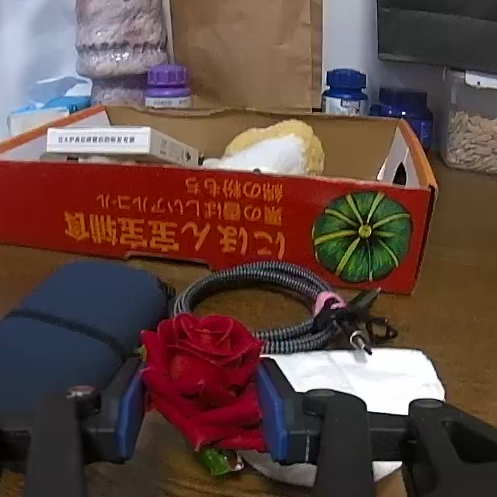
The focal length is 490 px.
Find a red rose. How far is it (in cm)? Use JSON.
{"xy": [201, 363], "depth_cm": 13.0}
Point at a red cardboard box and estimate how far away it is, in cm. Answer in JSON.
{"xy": [356, 226], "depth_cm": 27.3}
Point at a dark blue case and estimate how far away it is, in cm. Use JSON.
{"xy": [73, 331], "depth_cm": 21.5}
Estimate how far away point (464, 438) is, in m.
0.076
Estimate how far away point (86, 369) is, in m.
0.196
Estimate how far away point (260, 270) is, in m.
0.287
